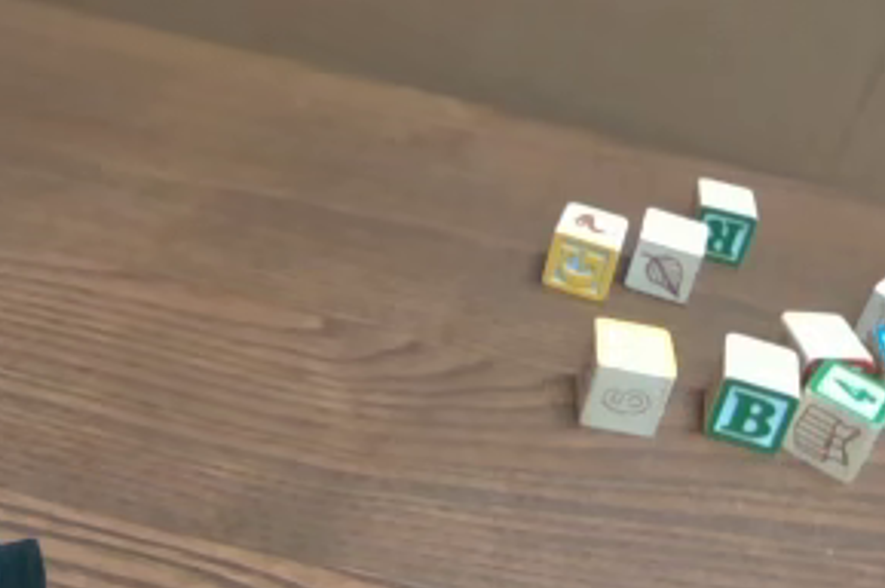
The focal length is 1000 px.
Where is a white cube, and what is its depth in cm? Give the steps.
Position in the image: (666, 261)
Opposite edges: (655, 296), (680, 217)
Size in the image = √((680 − 655)² + (296 − 217)²) = 83 px
True size ≈ 3.9 cm
Distance = focal length × true size / size in the image = 1000 × 3.9 / 83 = 47.0 cm
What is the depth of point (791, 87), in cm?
61.0
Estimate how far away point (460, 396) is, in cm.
38.2
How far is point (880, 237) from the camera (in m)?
0.579
